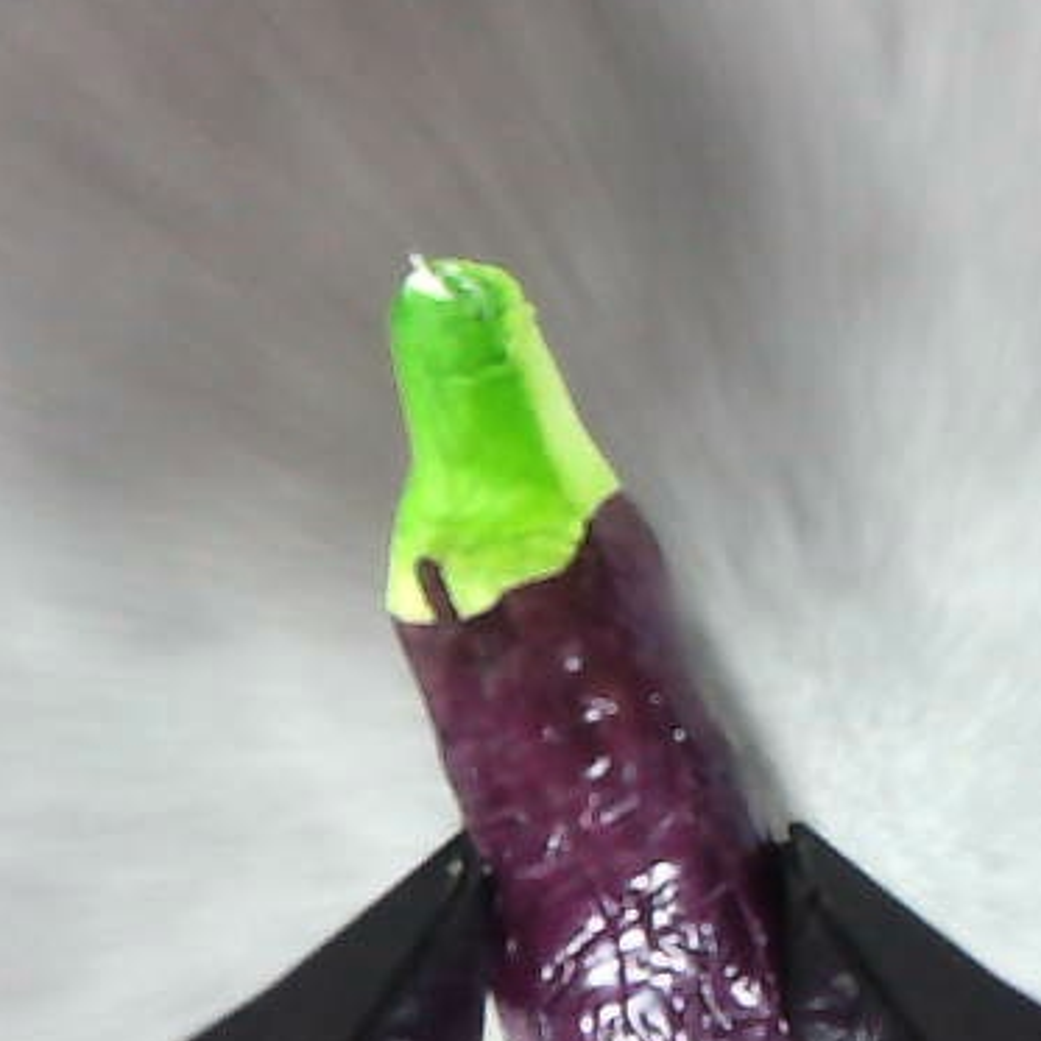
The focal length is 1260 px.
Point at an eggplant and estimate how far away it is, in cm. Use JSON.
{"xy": [634, 975], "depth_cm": 11.5}
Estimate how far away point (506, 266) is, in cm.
17.7
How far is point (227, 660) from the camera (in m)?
0.185
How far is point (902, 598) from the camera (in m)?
0.192
